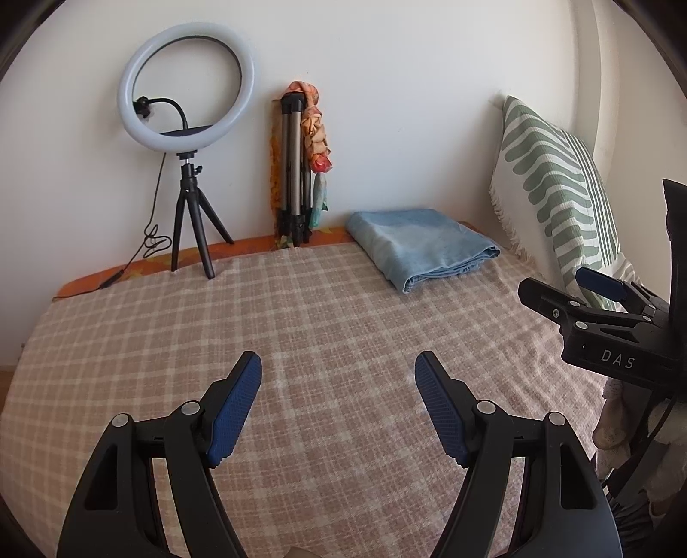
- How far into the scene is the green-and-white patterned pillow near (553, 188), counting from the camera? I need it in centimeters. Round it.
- 41 cm, roughly.
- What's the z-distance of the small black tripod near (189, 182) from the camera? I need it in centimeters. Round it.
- Estimated at 33 cm.
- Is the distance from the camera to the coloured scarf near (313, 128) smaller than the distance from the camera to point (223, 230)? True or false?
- True.
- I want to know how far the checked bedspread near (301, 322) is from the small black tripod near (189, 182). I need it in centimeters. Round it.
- About 27 cm apart.
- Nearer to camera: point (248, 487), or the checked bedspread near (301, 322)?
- It looks like point (248, 487) is nearer.
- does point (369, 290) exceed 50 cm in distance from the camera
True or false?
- False.
